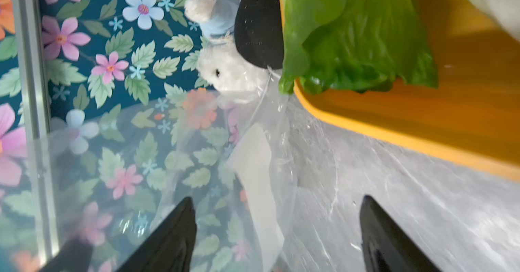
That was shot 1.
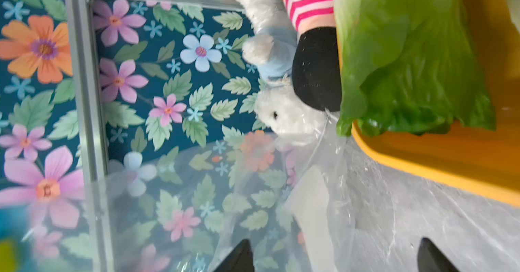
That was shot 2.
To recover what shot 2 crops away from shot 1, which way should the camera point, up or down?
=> down
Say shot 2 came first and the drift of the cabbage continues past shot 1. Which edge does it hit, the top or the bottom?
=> the top
